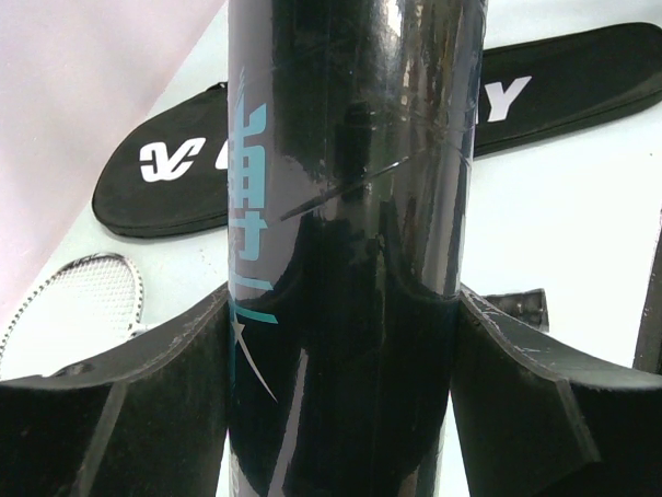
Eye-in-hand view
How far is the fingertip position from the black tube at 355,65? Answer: Approx. 80 millimeters.
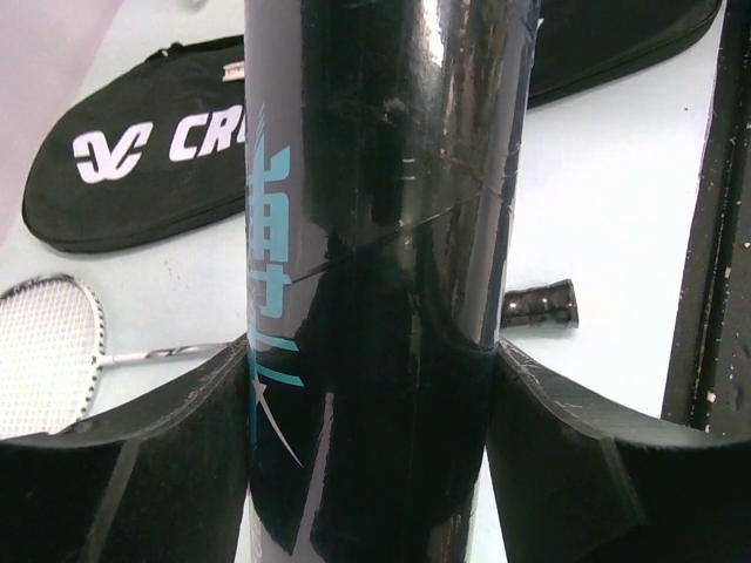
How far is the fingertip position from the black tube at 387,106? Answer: Approx. 82 millimeters.
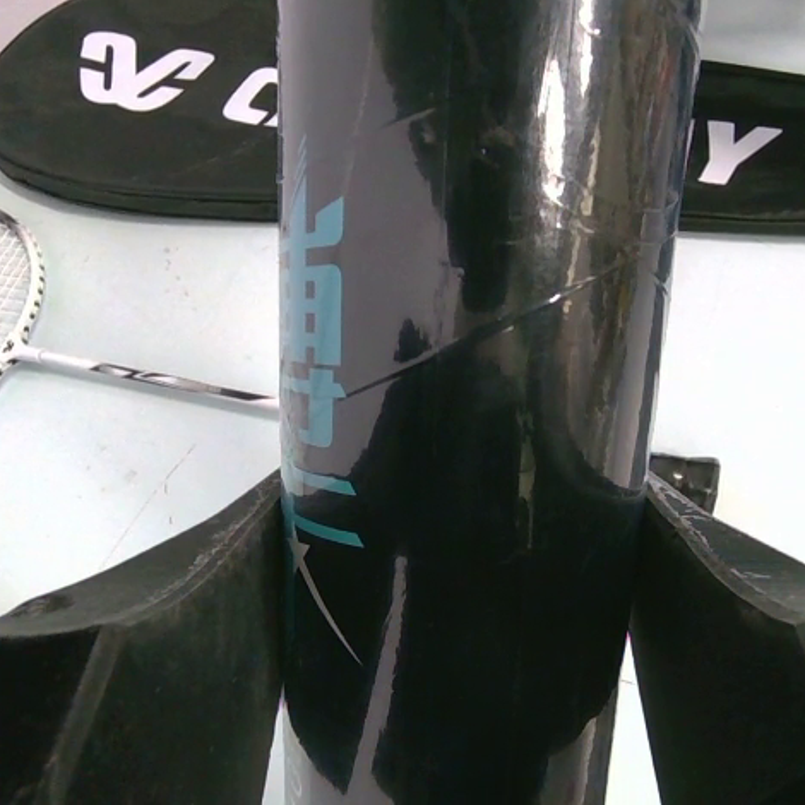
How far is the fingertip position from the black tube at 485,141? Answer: Approx. 81 millimeters.
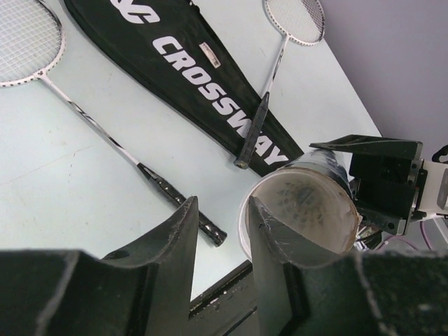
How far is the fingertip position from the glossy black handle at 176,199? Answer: Approx. 333 millimeters.
